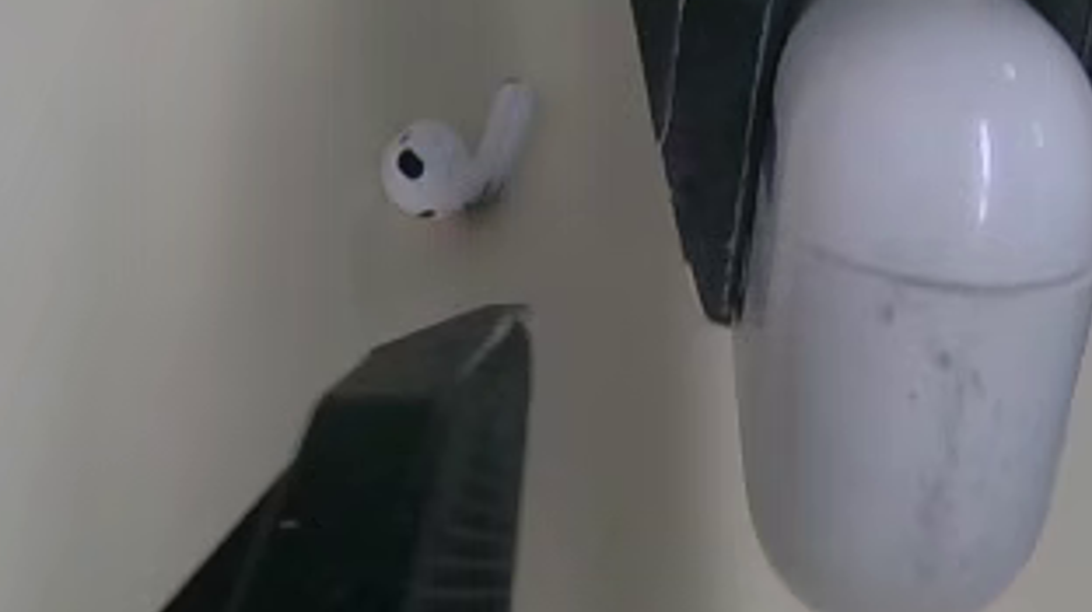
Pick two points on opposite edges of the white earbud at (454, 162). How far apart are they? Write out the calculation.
Real size ≈ 2.4 cm
Edge pixels: (391, 192), (530, 127)
Size in the image = sqrt((530 - 391)^2 + (192 - 127)^2) = 153 px
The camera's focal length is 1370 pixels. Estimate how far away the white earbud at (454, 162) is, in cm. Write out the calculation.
Depth = focal length * real size / size in the image = 1370 * 2.4 / 153 = 21.5 cm
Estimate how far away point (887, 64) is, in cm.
8.4
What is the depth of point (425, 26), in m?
0.230
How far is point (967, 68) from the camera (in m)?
0.083
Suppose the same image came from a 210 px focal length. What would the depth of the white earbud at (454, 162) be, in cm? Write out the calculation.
Depth = focal length * real size / size in the image = 210 * 2.4 / 153 = 3.3 cm
